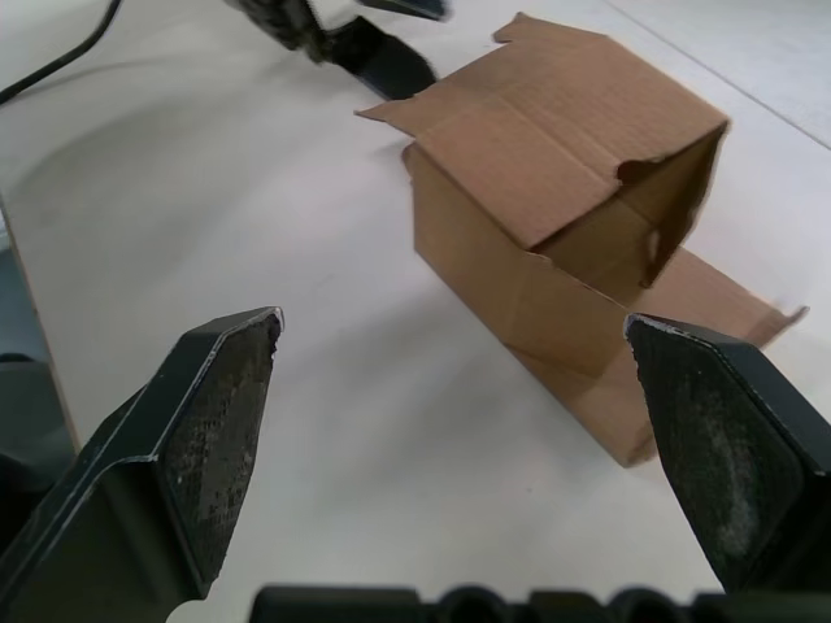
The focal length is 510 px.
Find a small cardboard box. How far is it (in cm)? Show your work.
Location: (561, 158)
Opposite edges: (476, 313), (699, 100)
Span in the image = √((699 − 476)² + (313 − 100)²) = 308 px
True span ≈ 11.7 cm
Depth = focal length × true span ÷ span in the image = 510 × 11.7 ÷ 308 = 19.4 cm
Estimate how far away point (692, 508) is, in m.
0.079
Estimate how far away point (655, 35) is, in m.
0.308
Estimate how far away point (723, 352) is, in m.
0.073
